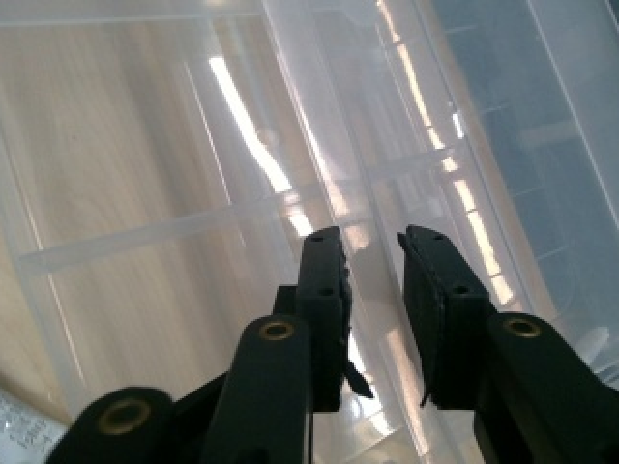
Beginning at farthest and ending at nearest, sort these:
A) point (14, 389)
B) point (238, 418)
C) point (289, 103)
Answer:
point (289, 103), point (14, 389), point (238, 418)

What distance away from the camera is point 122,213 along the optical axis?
0.846 ft

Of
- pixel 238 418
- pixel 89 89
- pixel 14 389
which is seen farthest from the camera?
pixel 89 89

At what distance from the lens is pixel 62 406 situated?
229 millimetres

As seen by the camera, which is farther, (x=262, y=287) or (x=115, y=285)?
(x=262, y=287)

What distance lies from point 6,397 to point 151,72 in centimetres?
20.3

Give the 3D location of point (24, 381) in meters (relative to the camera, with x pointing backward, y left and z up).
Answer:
(-0.227, 0.147, -0.078)

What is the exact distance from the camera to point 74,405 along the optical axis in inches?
9.11

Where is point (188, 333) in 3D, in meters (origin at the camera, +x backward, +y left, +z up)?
(-0.256, 0.071, -0.061)

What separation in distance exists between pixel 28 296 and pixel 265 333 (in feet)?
0.713

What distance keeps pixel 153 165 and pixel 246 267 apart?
0.283 ft

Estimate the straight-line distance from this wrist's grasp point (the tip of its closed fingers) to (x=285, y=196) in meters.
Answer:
0.183

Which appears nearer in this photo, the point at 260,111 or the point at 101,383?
the point at 101,383

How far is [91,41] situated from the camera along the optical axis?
0.895 feet

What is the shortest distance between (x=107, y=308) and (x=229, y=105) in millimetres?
150

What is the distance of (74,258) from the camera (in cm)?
24.5

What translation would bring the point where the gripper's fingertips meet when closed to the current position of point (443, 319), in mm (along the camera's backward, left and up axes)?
(37, -8, -9)

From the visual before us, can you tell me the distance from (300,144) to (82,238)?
0.487 ft

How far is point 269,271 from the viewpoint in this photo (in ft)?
0.909

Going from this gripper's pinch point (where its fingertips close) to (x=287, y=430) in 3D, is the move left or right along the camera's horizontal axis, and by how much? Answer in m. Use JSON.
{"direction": "left", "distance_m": 0.019}

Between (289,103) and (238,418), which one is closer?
(238,418)

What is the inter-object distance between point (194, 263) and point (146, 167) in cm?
6.7

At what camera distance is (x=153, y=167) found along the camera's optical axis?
0.883 ft

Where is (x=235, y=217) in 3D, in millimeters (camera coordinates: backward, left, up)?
(-277, 48, 9)

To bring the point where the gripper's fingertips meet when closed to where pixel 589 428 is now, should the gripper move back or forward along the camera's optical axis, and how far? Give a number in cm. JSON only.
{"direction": "back", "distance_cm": 6.3}

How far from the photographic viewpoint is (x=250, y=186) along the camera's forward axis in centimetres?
28.4

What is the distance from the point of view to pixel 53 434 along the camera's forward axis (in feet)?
0.741
